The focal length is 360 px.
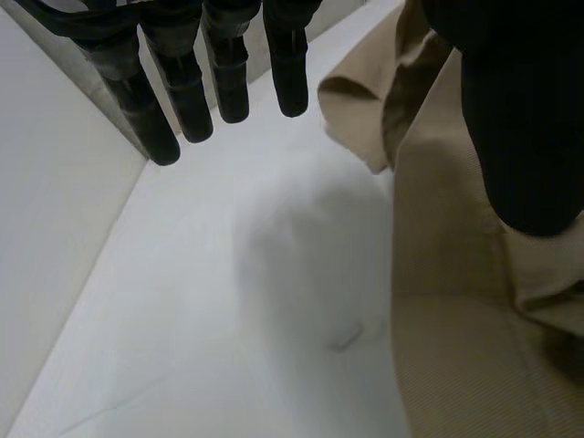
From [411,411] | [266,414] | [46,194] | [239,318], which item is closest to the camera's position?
[411,411]

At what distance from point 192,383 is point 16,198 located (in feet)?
1.060

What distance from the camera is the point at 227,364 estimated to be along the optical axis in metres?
0.169

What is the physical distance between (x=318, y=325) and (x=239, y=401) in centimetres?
4.6

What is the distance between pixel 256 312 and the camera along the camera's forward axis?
183mm

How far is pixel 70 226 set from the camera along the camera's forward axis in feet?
1.347

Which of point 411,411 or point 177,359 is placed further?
point 177,359

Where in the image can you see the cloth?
[456, 275]

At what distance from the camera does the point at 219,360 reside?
0.173 metres

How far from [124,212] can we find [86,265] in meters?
0.115

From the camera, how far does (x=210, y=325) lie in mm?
198

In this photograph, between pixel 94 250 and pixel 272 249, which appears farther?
pixel 94 250

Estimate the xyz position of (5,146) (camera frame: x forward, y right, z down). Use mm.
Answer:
(392, -317, -84)

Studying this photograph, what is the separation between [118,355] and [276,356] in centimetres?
13.5

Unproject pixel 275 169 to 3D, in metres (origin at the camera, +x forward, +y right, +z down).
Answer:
(0.295, -0.015, -0.043)

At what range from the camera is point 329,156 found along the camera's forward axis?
256 millimetres

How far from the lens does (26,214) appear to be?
0.366 m

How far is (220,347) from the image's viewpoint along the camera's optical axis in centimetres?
18.0
